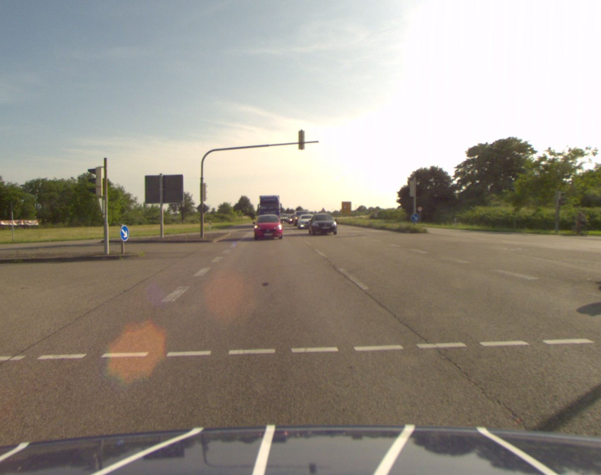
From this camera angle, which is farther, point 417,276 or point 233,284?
point 417,276

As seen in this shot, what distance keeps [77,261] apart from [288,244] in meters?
10.2

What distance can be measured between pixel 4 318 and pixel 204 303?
11.2 feet

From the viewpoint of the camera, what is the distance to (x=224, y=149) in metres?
24.3

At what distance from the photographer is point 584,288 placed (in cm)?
845

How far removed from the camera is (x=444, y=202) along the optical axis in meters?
80.0

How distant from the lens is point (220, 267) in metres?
12.8

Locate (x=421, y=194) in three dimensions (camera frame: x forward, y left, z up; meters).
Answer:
(78.03, -22.35, 8.13)

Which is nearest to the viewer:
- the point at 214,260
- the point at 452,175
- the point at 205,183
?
the point at 214,260

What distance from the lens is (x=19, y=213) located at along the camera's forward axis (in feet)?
219

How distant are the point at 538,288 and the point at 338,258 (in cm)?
670

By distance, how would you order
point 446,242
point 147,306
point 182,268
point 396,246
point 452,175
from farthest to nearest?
1. point 452,175
2. point 446,242
3. point 396,246
4. point 182,268
5. point 147,306

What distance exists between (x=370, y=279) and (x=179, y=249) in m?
12.0

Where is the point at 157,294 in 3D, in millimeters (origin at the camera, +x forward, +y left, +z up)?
(8725, 3108, -1226)

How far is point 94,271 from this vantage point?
12508 millimetres

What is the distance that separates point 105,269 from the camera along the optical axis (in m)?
12.8

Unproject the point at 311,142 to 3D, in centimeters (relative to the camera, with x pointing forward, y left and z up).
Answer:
(2420, -62, 561)

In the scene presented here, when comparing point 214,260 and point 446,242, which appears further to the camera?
point 446,242

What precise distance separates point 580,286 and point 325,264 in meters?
6.34

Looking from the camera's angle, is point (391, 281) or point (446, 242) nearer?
point (391, 281)

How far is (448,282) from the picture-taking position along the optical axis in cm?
944

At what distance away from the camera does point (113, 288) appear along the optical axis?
31.0ft

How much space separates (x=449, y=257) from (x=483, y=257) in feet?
3.40
